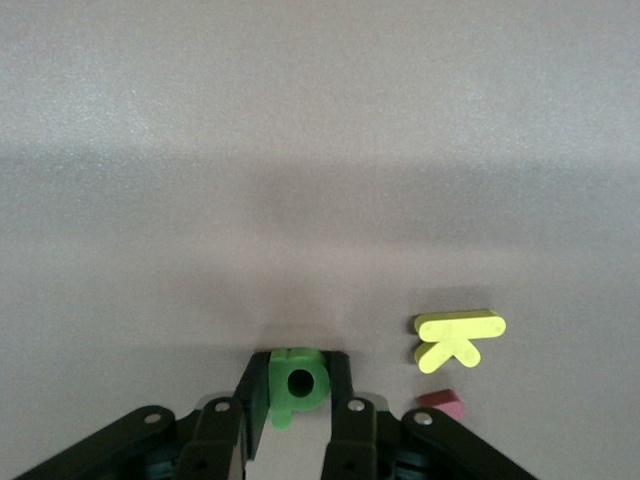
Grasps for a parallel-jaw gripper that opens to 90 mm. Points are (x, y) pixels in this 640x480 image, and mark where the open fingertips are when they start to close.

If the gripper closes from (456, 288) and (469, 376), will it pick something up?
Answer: Yes

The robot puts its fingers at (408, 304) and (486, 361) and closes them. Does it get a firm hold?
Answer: Yes

